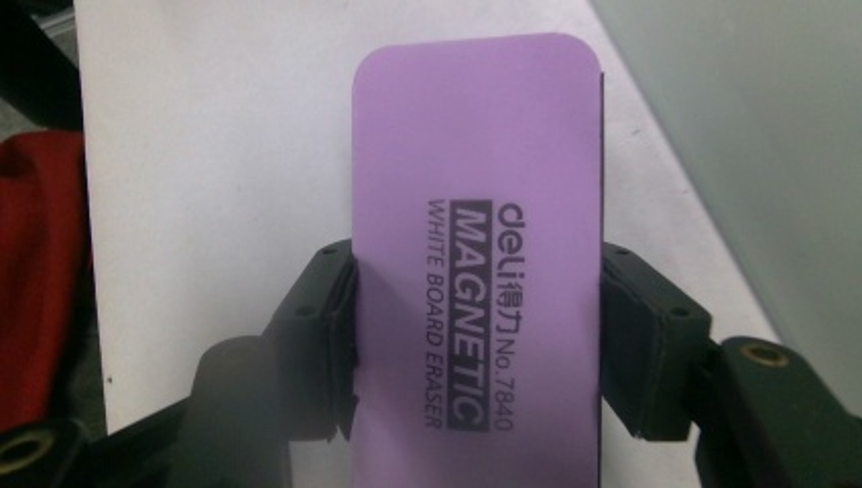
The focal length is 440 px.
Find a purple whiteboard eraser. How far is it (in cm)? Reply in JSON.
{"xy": [476, 110], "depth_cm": 8.0}
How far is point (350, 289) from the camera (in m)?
0.079
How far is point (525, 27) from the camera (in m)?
0.155
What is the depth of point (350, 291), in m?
0.079
